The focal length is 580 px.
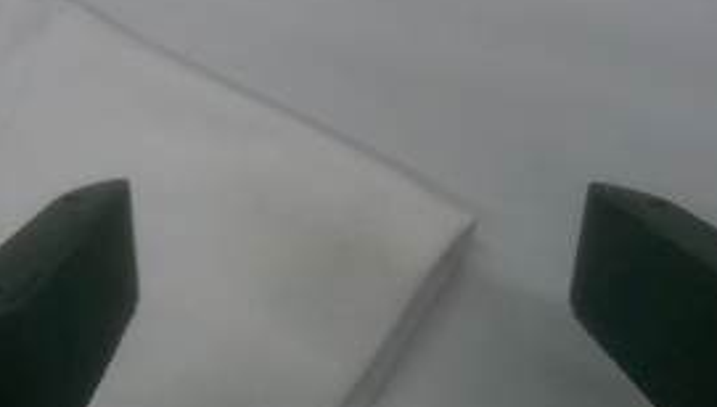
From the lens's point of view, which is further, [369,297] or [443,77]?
[443,77]

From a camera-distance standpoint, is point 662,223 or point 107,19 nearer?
point 662,223

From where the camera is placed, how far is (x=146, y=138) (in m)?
0.154

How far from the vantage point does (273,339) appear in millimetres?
128

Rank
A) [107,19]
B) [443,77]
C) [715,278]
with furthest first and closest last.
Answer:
[107,19] → [443,77] → [715,278]

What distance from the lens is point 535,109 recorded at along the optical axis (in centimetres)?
14.7

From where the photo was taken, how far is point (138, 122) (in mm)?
156

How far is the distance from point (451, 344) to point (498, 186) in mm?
39

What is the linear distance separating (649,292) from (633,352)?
0.010 meters

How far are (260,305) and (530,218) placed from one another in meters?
0.065

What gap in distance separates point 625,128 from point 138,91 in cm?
13.0

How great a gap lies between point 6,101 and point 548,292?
0.160 meters

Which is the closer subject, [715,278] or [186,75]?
[715,278]

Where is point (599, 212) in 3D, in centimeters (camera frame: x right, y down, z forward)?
(3.8, 0.1, 9.5)

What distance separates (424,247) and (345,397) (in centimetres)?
3.7

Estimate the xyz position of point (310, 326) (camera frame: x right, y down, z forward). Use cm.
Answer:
(-1.1, 2.7, 12.9)

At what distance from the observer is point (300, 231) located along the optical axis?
0.138m

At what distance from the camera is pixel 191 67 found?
0.162 meters

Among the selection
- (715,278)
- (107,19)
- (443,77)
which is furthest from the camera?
(107,19)

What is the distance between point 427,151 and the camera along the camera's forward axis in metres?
0.145

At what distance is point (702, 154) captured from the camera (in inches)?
5.45

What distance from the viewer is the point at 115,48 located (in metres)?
0.169

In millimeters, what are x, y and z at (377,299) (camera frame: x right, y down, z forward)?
(4, 21, 130)
